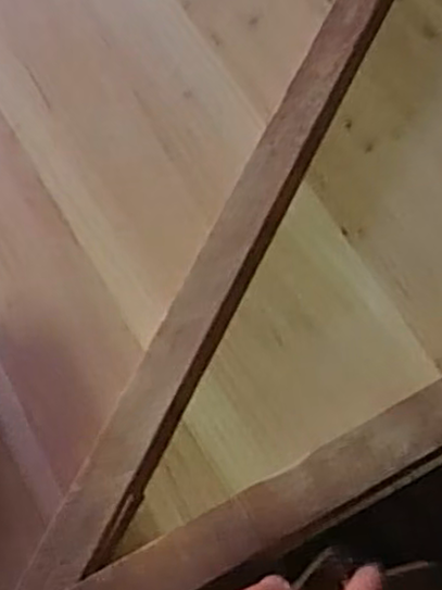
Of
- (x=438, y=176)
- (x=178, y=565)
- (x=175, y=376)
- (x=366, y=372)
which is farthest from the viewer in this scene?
(x=438, y=176)

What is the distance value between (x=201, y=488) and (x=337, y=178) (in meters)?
0.22

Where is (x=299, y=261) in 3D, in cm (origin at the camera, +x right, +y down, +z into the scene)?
(4.7, -2.0, 49.1)

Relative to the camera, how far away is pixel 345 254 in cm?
49.7

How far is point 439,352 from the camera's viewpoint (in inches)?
18.76

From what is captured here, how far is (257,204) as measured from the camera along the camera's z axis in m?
0.48

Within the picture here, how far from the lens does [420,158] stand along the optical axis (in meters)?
0.53

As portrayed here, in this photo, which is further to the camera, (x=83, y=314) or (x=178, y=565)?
(x=83, y=314)

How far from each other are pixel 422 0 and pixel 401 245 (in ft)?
0.63

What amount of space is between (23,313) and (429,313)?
0.24 meters

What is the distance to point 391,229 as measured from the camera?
506mm

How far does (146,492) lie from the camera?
0.42 meters

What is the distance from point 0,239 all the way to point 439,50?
0.32 meters

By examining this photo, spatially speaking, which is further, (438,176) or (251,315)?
(438,176)

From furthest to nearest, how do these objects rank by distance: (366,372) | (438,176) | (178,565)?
(438,176) > (366,372) > (178,565)

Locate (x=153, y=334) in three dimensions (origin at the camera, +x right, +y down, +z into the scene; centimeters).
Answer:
(-3.9, 2.3, 44.1)

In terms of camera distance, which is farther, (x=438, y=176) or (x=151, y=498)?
(x=438, y=176)

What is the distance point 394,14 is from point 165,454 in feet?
1.14

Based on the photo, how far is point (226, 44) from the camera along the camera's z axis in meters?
0.55

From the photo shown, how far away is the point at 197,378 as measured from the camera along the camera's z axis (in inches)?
17.78

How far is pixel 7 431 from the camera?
0.43 meters

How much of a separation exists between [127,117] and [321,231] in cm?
14.7

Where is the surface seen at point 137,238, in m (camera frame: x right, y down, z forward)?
(-0.052, -0.034, 0.473)
